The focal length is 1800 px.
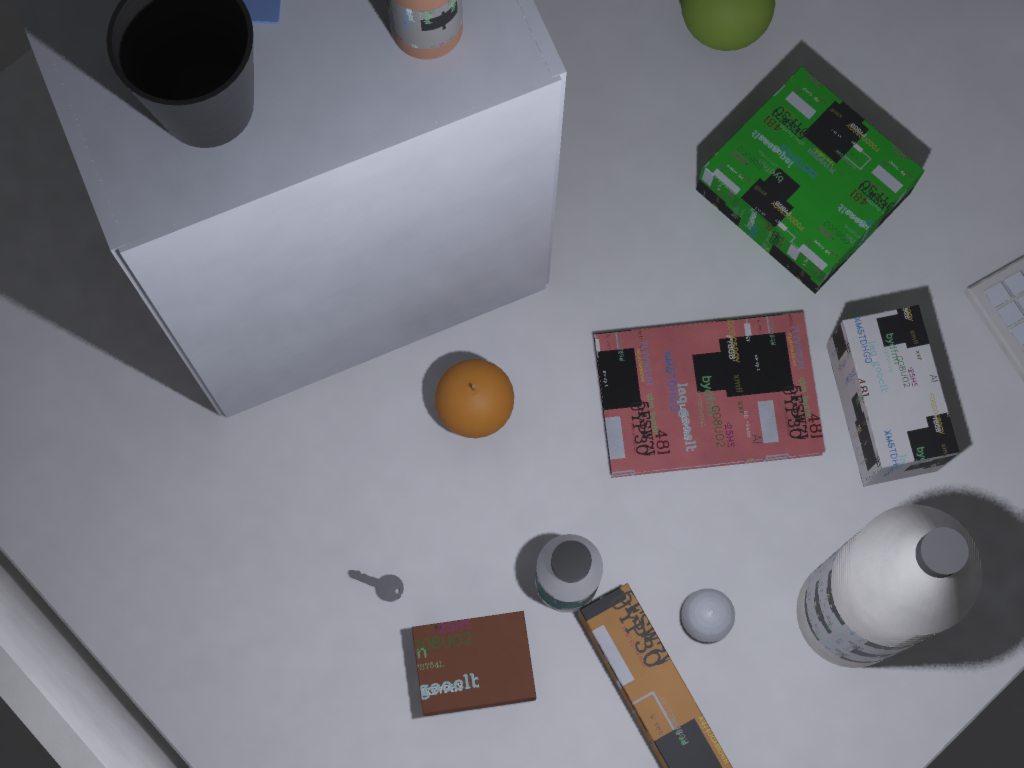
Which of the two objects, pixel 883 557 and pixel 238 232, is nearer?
pixel 238 232

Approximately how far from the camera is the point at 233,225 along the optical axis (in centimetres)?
108.9

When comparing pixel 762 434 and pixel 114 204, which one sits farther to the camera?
pixel 762 434

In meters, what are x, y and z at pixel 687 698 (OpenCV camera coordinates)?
(0.135, 0.241, 1.379)

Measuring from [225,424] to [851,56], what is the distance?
24.35 inches

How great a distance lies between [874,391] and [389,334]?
384 mm

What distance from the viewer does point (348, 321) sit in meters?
1.360

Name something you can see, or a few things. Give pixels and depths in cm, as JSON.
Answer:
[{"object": "box", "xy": [473, 663], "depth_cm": 139.1}, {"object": "ball", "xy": [708, 615], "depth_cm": 138.8}]

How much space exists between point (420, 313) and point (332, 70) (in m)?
0.358

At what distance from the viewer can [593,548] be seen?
1.361 metres

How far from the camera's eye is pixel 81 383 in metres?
1.474

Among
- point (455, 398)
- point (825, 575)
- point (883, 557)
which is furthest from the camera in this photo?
point (455, 398)

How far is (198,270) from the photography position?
1135 mm

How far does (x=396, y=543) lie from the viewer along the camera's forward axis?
1443mm

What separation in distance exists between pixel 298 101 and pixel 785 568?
1.939 feet

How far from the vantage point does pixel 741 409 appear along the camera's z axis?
1459mm

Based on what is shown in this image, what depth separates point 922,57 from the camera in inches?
61.00

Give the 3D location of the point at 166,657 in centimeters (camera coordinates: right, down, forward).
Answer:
(-27.3, 21.6, 142.0)
